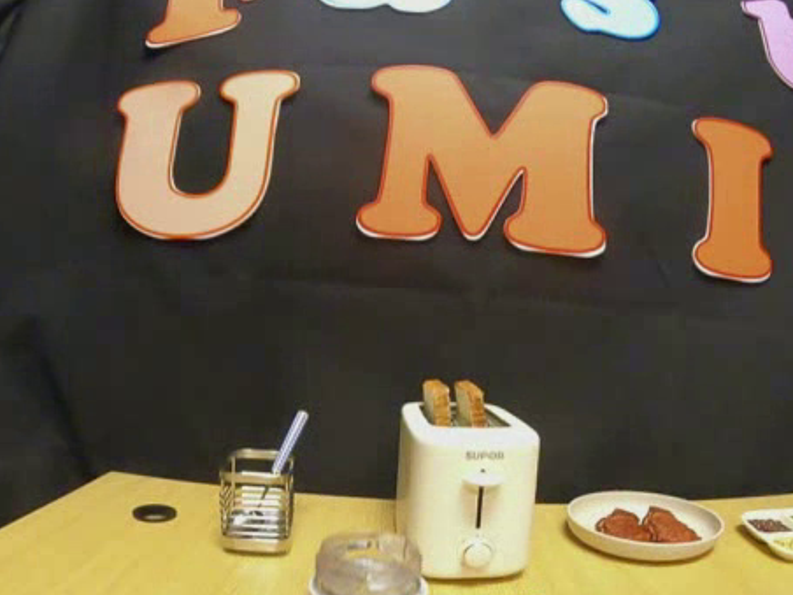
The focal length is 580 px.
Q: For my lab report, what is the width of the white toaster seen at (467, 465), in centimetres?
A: Roughly 12.4 cm
